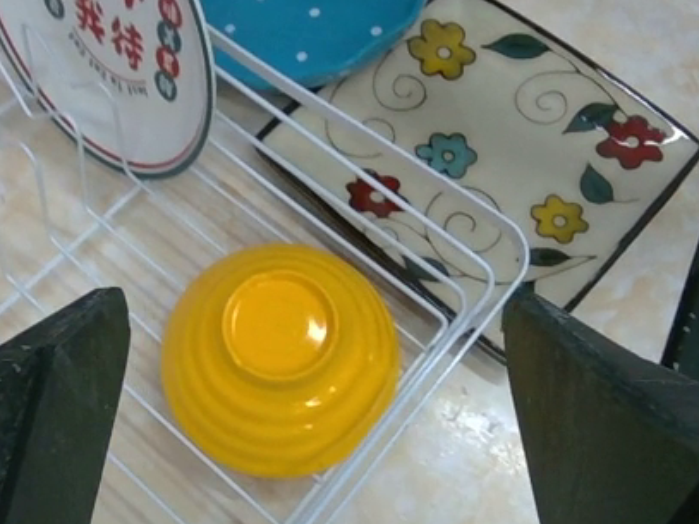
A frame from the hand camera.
the spot at pixel (698, 97) observed depth (centimeters): 53.1
the spot at pixel (679, 243) depth (centimeters): 47.8
direct distance the spot at pixel (698, 97)–the spot at pixel (557, 45) (centimeters): 11.0
the spot at pixel (19, 157) depth (centimeters): 46.9
